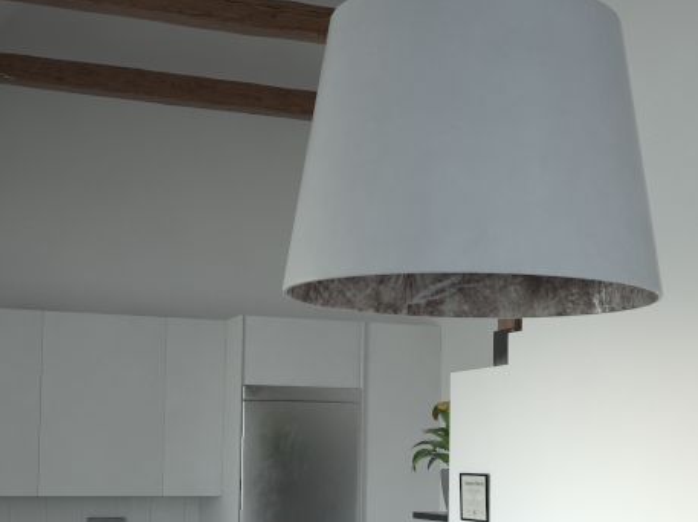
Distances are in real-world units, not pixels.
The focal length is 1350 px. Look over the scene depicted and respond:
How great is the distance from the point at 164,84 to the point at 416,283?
4.58m

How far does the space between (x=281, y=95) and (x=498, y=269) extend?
532cm

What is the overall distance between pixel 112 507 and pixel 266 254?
63.8 inches

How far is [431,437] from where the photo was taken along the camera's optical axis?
23.1 ft

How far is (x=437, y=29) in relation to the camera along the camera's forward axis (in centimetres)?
229

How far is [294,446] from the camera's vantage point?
6783mm

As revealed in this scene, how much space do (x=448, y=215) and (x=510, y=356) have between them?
2.69 m

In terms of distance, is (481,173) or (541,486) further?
(541,486)

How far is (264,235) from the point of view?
303 inches

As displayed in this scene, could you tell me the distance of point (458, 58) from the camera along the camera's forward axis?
89.1 inches

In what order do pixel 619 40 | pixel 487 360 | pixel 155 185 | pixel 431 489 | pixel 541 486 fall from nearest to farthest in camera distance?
pixel 619 40
pixel 541 486
pixel 487 360
pixel 431 489
pixel 155 185

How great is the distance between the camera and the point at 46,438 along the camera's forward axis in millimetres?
6725

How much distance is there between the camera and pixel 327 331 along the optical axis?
22.8ft

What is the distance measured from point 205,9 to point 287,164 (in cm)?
198

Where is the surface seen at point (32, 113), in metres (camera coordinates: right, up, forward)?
(-1.64, 0.76, 7.39)

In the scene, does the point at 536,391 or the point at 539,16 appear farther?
the point at 536,391

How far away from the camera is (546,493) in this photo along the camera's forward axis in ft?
14.7

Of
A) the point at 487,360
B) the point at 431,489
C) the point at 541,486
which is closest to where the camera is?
the point at 541,486

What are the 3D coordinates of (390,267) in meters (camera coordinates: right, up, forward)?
(0.07, -0.01, 2.19)

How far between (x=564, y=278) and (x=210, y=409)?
4.46 m

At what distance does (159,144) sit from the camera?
24.9 ft

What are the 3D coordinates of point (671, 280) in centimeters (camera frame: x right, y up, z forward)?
(92, -5, 382)

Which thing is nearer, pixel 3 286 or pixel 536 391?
pixel 536 391
